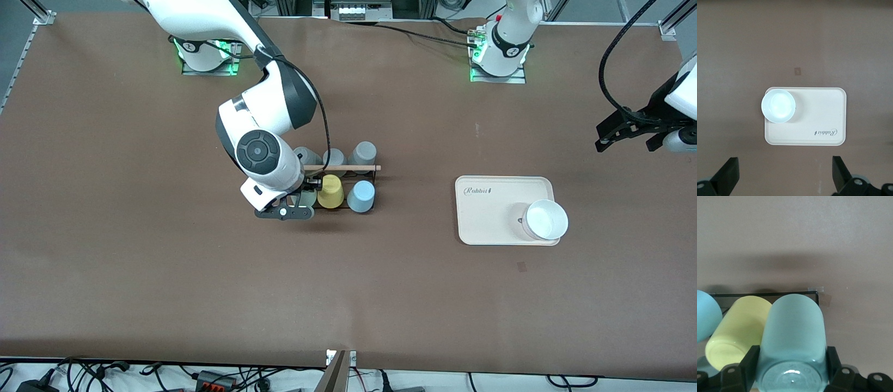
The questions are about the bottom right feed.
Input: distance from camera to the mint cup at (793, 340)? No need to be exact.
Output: around 14 centimetres
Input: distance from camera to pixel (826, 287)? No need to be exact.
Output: around 32 centimetres
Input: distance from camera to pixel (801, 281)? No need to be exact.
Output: around 32 centimetres
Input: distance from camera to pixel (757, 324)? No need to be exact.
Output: around 20 centimetres
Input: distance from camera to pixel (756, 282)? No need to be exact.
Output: around 33 centimetres
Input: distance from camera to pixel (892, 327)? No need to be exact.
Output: around 33 centimetres
